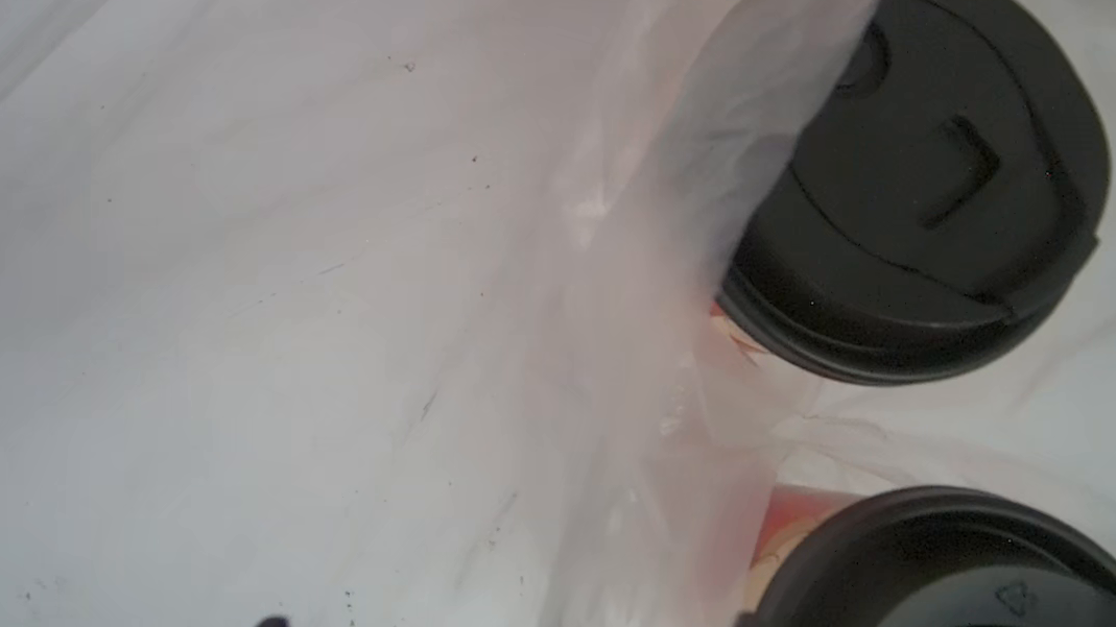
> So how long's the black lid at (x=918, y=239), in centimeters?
Roughly 7.9 cm
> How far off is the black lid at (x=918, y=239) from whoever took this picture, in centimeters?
Roughly 13.5 cm
